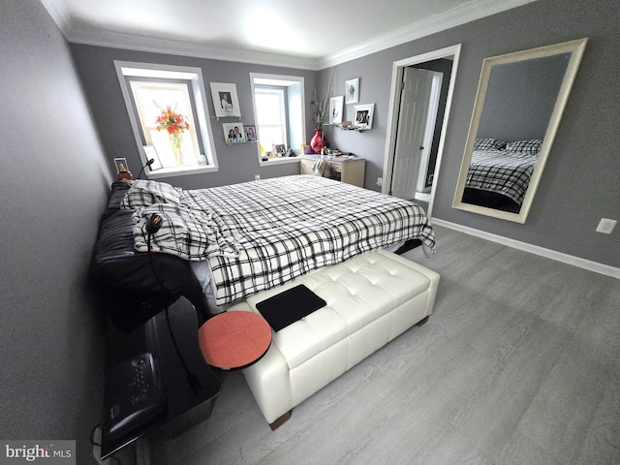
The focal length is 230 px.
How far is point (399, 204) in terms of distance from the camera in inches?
77.8

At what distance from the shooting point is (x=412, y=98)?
3467mm

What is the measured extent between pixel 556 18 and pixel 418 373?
3.08 metres

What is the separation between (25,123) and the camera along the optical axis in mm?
945

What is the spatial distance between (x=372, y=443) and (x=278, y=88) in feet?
16.5

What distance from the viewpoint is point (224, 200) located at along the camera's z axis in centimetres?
226

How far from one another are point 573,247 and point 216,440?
10.8 ft

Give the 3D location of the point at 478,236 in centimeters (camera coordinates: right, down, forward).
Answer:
(208, 5, 287)

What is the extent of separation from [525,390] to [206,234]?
192 centimetres

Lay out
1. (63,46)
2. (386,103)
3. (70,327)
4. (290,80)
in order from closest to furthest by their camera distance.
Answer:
1. (70,327)
2. (63,46)
3. (386,103)
4. (290,80)

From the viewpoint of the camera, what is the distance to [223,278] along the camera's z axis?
1245mm

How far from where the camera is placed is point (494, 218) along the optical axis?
2705 millimetres

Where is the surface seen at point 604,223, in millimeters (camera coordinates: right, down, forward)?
(2595, -81, 2051)

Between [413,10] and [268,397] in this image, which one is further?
[413,10]

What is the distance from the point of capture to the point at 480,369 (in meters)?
1.36

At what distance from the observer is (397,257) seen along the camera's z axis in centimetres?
171

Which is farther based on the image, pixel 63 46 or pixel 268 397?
pixel 63 46

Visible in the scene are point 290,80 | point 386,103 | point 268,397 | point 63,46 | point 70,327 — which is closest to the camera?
point 70,327

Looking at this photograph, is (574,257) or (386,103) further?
(386,103)

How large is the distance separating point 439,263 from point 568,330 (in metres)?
0.98

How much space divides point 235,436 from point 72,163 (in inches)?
70.8

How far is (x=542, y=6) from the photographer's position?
2.01 meters

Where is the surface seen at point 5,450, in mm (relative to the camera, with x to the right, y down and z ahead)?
(-567, 406, 432)
